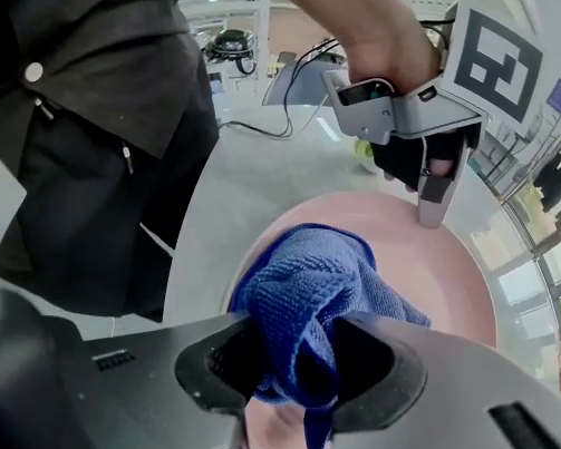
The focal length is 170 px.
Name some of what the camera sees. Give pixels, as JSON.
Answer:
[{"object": "cloth", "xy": [305, 279]}]

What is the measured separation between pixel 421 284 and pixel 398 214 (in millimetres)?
82

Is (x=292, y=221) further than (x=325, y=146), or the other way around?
(x=325, y=146)

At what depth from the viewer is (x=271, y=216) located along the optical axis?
185 millimetres

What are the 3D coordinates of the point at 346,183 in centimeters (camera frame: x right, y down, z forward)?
(9.1, -5.8, 21.8)

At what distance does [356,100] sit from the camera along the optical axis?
0.364ft

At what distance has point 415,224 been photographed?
14.7 centimetres

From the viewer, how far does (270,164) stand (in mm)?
235

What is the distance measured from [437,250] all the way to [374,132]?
0.146 m

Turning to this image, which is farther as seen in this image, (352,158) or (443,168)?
(352,158)

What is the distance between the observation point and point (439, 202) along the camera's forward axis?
11.1cm

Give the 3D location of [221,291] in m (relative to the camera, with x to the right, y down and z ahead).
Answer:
(-0.053, 0.059, 0.142)

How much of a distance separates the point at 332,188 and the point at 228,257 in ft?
0.502

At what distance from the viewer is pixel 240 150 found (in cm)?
25.0

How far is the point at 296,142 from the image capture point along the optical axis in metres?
0.266

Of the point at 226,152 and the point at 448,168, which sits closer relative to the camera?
the point at 448,168

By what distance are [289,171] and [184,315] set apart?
20.6 cm

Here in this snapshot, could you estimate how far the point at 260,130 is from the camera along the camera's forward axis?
0.902ft
